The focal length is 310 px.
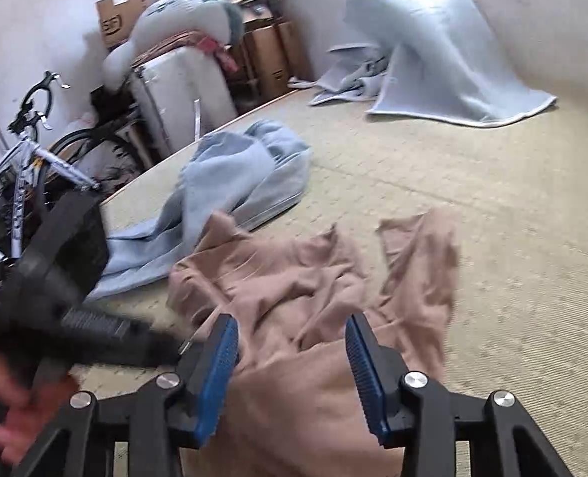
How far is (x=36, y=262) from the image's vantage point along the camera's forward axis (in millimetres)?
132

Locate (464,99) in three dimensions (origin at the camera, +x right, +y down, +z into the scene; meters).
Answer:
(0.408, -0.334, 0.596)

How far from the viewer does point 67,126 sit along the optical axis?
1375mm

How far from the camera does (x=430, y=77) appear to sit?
700 mm

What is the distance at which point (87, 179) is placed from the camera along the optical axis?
125.2 cm

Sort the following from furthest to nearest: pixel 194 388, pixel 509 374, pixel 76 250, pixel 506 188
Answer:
pixel 506 188 > pixel 509 374 > pixel 76 250 > pixel 194 388

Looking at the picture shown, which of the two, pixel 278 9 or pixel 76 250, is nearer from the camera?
pixel 76 250

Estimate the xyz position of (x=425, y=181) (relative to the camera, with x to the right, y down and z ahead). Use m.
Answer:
(0.211, -0.092, 0.454)

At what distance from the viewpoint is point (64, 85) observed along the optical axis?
1.297 metres

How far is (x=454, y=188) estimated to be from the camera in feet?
1.383

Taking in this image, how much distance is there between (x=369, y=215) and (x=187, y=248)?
0.864ft

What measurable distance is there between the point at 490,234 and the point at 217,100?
1.217m

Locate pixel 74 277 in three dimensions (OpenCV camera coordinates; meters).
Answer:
(-0.148, 0.026, 0.167)

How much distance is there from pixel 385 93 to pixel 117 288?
0.817 meters

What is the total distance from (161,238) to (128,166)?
128.2cm

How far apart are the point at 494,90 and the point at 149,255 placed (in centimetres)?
90.2

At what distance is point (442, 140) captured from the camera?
546 mm

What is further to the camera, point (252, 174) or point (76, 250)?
point (252, 174)

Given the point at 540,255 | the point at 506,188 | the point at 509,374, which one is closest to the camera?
the point at 509,374

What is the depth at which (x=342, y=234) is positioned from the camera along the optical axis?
0.402 m

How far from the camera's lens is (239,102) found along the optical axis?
4.591 feet

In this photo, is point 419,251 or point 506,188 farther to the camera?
point 506,188

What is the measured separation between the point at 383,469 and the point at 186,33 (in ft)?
4.730
